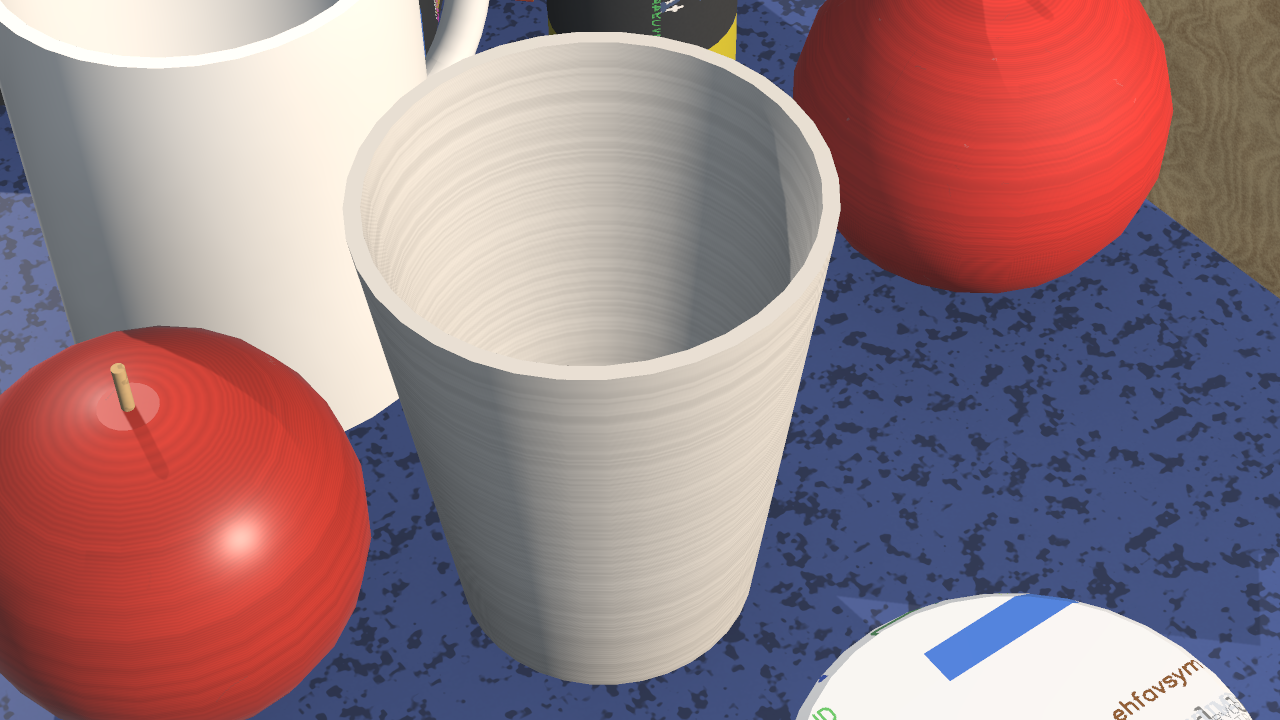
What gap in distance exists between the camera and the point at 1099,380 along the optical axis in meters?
0.512

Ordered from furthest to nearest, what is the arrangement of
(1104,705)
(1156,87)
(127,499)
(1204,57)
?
(1204,57)
(1156,87)
(127,499)
(1104,705)

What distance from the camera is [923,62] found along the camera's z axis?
47.8cm

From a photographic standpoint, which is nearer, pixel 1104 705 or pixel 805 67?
pixel 1104 705

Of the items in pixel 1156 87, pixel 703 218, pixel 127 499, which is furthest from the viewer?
pixel 1156 87

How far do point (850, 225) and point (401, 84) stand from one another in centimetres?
10.5

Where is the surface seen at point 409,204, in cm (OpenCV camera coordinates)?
(-4.2, -2.8, 42.6)

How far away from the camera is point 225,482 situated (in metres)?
0.411

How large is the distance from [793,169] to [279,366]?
0.339 feet

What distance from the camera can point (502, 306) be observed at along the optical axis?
46.1cm

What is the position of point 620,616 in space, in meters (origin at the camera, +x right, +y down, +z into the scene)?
(-0.004, 0.048, 0.439)

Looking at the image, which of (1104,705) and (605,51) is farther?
(605,51)

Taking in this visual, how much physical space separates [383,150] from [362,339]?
8.4 centimetres

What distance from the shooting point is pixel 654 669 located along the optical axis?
0.459 m

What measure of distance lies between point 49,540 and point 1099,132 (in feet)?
0.734

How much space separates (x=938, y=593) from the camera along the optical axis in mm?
475

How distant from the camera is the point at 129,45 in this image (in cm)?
51.1

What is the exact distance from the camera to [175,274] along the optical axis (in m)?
0.461

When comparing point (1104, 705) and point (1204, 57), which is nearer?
point (1104, 705)

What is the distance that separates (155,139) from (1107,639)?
19.9 cm

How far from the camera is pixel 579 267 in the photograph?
1.519 ft

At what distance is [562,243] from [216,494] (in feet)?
0.293

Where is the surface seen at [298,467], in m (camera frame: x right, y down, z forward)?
(-0.061, 0.019, 0.421)
